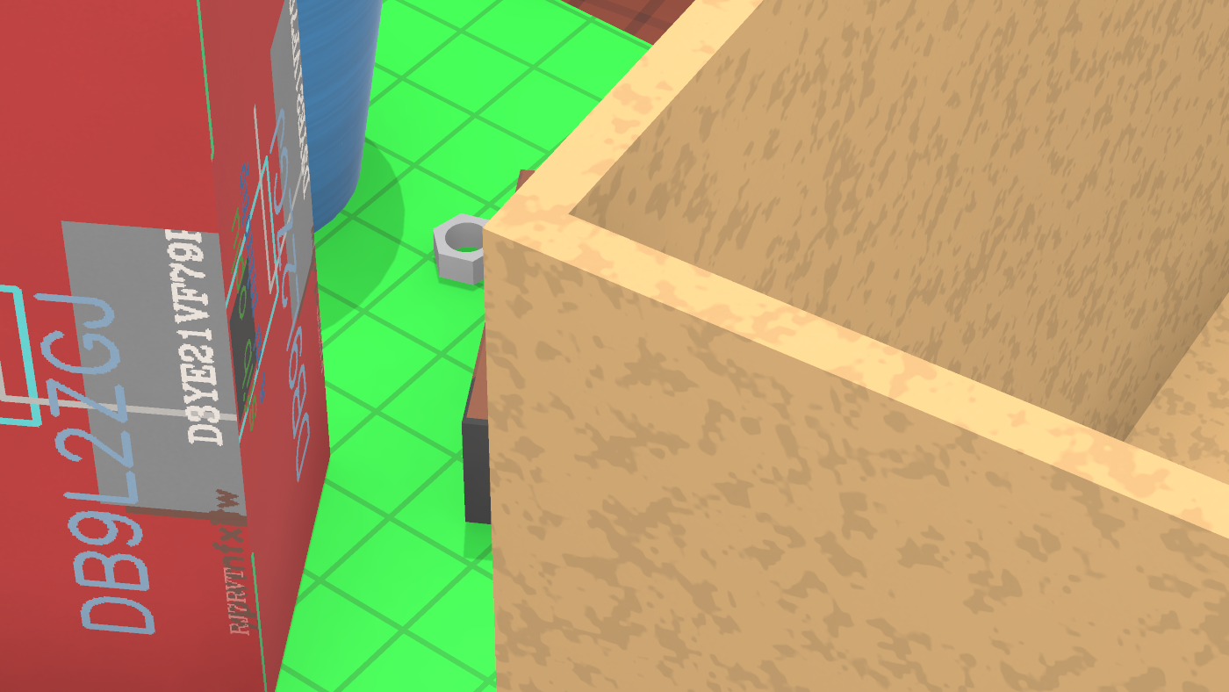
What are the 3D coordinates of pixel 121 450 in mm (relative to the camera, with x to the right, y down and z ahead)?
(-83, 17, 609)

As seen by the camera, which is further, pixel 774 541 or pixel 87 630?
pixel 87 630

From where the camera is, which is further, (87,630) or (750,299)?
(87,630)

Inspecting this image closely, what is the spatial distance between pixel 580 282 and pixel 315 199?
1.064 feet

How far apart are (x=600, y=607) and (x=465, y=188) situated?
0.308m

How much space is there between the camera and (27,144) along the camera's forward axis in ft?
1.848

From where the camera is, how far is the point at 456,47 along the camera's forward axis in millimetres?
794

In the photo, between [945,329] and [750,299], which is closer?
[750,299]

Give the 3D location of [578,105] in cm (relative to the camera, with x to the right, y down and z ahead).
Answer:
(-0.8, -5.2, 78.0)

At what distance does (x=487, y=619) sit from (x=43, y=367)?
0.376ft

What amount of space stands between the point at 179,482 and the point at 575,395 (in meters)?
0.189

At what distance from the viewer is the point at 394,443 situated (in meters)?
0.707

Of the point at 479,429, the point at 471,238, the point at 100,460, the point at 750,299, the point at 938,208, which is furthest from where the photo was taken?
the point at 471,238

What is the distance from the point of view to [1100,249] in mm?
640

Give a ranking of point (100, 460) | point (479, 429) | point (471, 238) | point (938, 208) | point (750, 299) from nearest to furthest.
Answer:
1. point (750, 299)
2. point (938, 208)
3. point (100, 460)
4. point (479, 429)
5. point (471, 238)

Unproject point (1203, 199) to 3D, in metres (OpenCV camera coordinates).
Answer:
(0.112, -0.028, 0.690)

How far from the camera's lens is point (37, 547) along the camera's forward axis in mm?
629

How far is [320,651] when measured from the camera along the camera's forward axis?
669 millimetres

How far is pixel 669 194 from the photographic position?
1.492ft

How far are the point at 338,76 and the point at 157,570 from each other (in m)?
0.131

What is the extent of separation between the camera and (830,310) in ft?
1.723

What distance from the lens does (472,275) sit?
73.7cm

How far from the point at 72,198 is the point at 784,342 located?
7.44 inches
